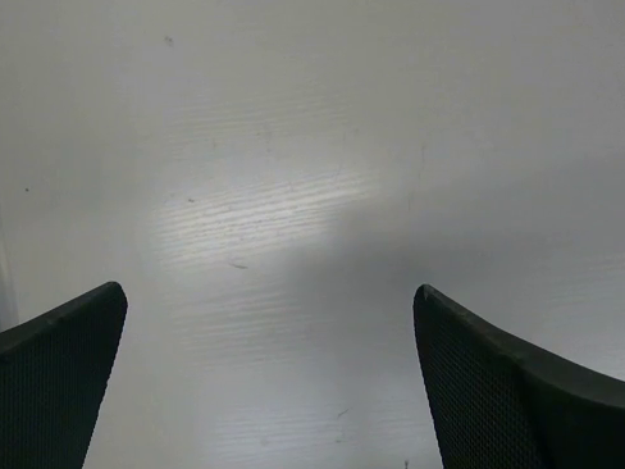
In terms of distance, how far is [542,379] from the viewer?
81mm

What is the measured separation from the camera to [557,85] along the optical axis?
338mm

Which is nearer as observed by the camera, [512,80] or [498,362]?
[498,362]

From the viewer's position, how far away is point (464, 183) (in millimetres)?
344

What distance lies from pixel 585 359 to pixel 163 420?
0.974 ft

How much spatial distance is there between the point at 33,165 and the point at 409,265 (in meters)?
0.283

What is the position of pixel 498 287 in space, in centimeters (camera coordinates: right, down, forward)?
(12.5, 3.6, 34.4)

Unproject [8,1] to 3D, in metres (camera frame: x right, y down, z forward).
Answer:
(-0.227, -0.174, 0.360)

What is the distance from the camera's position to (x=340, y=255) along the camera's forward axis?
1.149ft

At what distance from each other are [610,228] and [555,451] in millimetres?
315

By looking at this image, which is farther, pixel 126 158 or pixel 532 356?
pixel 126 158

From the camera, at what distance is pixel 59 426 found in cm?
10.4

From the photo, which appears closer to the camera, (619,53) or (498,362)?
(498,362)

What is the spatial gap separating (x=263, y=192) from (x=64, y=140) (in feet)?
0.503

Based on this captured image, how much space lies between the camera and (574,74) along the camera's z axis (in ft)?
1.108

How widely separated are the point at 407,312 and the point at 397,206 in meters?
0.072

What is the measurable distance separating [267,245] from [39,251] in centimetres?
17.3

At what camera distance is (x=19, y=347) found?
3.58 inches

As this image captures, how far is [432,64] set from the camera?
343mm

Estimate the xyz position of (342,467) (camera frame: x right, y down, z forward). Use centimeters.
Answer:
(2.1, 16.4, 35.5)

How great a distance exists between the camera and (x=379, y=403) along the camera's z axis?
13.85 inches
